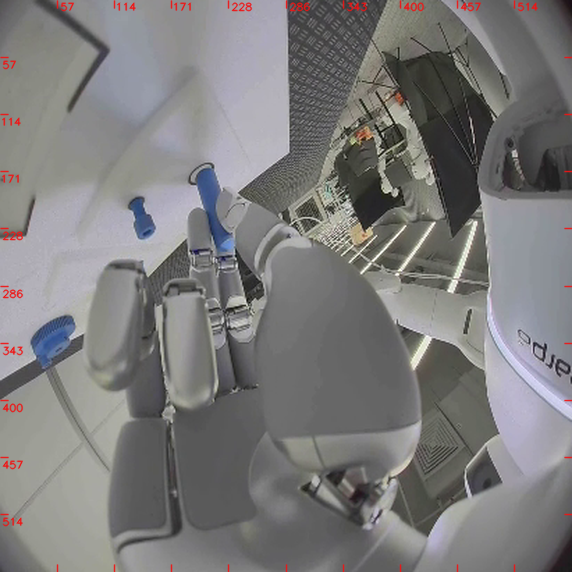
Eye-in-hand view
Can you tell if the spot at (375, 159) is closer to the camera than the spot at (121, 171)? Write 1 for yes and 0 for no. 0
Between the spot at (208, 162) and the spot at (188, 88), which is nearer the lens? The spot at (188, 88)
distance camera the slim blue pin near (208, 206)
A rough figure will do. 12 cm
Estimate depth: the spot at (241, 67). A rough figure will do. 7 cm
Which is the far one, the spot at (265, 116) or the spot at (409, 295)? The spot at (409, 295)
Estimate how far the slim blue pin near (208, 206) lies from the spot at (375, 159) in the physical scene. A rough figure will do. 201 cm
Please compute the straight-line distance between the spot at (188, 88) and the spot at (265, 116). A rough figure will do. 7 cm
